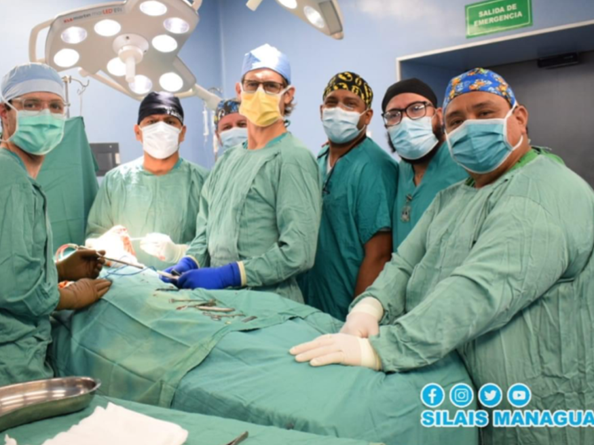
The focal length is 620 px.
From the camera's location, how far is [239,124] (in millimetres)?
3277

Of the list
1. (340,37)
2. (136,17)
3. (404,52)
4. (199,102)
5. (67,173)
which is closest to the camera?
(340,37)

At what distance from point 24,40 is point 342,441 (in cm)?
451

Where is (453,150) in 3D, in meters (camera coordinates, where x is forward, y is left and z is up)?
(1.73, -0.43, 0.20)

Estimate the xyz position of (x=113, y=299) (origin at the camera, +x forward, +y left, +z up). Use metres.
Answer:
(1.89, 0.57, -0.24)

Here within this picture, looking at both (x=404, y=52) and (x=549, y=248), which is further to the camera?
(x=404, y=52)

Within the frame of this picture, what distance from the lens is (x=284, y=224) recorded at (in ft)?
7.14

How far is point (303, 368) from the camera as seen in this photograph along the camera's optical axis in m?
1.41

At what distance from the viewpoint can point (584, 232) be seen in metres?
1.50

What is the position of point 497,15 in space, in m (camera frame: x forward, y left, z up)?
(3.78, -1.22, 1.26)

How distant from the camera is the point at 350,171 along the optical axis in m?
2.56

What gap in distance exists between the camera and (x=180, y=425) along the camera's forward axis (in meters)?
1.10

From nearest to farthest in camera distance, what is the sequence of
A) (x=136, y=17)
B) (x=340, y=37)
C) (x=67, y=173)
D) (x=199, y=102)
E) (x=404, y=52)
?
(x=340, y=37)
(x=136, y=17)
(x=67, y=173)
(x=404, y=52)
(x=199, y=102)

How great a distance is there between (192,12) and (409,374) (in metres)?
1.50

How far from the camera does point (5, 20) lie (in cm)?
446

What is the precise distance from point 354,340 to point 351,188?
1.14m

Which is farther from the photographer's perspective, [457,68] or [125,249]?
[457,68]

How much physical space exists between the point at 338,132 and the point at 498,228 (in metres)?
1.22

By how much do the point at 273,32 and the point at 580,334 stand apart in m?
4.31

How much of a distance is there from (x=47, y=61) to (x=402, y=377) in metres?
1.77

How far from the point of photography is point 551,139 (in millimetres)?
4141

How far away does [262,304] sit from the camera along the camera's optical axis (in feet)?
5.96

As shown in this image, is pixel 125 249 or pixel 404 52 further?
pixel 404 52
